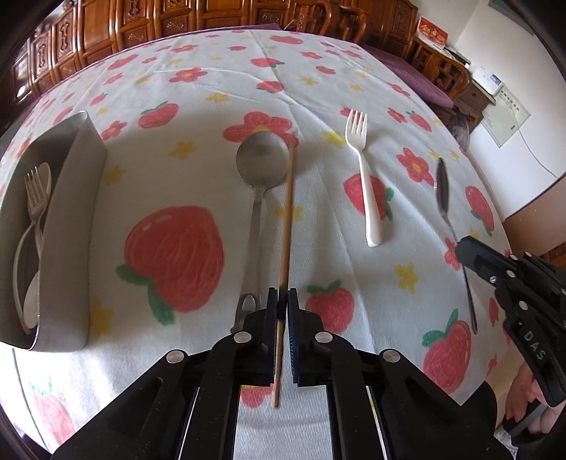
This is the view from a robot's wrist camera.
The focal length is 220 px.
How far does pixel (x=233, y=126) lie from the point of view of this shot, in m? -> About 0.19 m.
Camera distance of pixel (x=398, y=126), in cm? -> Around 24 cm.
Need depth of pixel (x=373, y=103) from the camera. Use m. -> I'd estimate 0.26 m.
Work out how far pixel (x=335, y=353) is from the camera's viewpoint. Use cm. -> Its depth is about 7 cm.
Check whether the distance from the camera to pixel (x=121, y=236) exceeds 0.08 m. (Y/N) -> Y
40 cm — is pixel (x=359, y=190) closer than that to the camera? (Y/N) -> Y
